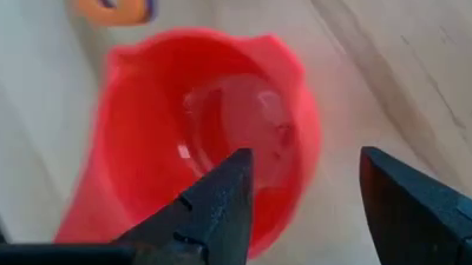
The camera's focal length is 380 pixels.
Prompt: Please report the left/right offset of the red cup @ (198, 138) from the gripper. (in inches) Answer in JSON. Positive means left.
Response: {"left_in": 1.7}

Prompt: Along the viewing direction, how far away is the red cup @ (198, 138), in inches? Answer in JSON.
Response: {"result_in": 6.3}

